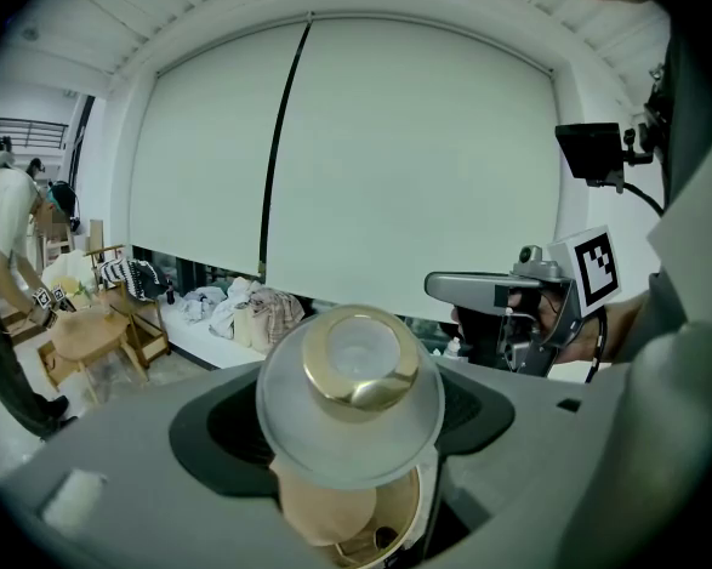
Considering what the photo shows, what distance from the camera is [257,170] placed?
86.5 cm

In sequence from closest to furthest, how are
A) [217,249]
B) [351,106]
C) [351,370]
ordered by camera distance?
[351,370] < [351,106] < [217,249]

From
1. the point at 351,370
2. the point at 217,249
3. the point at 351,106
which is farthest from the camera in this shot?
the point at 217,249

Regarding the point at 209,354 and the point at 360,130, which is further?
the point at 209,354

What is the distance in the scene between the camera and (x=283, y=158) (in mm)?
838

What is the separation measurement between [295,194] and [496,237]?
1139mm

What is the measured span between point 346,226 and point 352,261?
0.19 m

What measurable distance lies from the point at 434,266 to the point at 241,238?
1.14 meters

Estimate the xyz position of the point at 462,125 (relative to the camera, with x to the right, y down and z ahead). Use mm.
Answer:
(584, -842, 701)

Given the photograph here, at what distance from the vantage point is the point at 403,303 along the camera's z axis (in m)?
1.01

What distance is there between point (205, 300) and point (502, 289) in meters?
1.60

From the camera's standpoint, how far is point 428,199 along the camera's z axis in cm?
84.4

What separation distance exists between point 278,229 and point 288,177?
29.8 cm

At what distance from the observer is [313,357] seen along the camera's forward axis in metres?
0.08

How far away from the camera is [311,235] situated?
954 millimetres

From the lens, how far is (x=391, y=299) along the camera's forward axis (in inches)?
39.90

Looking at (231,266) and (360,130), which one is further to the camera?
(231,266)

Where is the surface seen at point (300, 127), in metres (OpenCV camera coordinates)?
(-0.303, -0.858, 0.780)

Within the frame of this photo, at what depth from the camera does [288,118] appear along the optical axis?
2.505ft

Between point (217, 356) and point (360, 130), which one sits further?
point (217, 356)

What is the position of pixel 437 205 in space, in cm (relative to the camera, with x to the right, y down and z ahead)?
(42.0, -40.0, 84.8)

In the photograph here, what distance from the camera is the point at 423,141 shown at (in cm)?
75.5

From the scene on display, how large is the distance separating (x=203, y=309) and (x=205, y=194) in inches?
31.72
